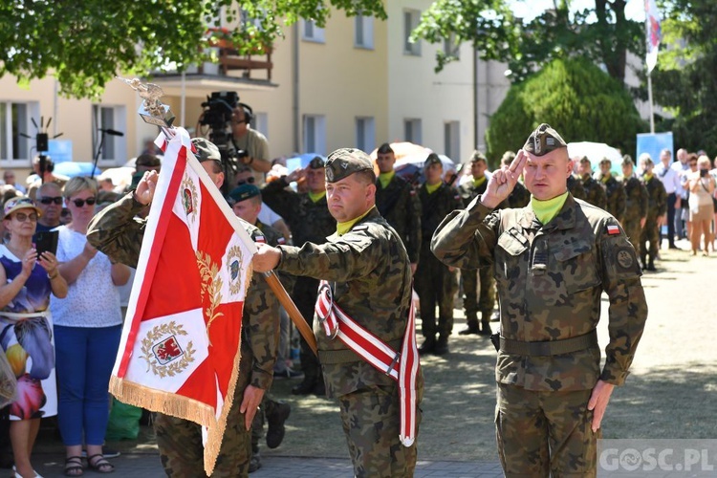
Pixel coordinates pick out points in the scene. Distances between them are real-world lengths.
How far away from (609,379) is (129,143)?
25.7 meters

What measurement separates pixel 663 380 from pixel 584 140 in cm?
2467

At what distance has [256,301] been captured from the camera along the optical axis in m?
6.31

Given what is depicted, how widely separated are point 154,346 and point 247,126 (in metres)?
7.34

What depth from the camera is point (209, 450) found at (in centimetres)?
532

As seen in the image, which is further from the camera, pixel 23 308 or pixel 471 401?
pixel 471 401

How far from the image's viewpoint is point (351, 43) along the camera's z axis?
3853cm

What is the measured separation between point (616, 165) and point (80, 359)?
1979cm

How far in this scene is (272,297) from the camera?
20.8ft

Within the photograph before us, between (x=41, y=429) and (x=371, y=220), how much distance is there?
5.43 m

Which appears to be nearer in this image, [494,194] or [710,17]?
[494,194]

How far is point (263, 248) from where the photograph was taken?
5168 mm

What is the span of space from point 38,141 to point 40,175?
158 centimetres

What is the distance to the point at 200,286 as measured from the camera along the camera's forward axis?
17.5ft

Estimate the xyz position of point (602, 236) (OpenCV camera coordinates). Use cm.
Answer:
(114, -1, 566)

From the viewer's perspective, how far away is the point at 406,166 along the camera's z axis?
18750mm

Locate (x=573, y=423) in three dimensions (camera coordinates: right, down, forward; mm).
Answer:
(997, 855, 5652)

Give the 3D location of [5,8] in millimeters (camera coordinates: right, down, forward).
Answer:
(-3358, -2195, 11570)

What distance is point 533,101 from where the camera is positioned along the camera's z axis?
35719mm

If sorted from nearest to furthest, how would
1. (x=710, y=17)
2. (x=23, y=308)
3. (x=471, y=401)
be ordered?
(x=23, y=308), (x=471, y=401), (x=710, y=17)

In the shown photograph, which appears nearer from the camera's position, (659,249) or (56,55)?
(56,55)

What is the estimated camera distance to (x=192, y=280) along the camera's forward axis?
5312 mm

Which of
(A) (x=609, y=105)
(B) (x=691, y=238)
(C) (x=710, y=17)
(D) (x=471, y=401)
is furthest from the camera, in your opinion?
(C) (x=710, y=17)
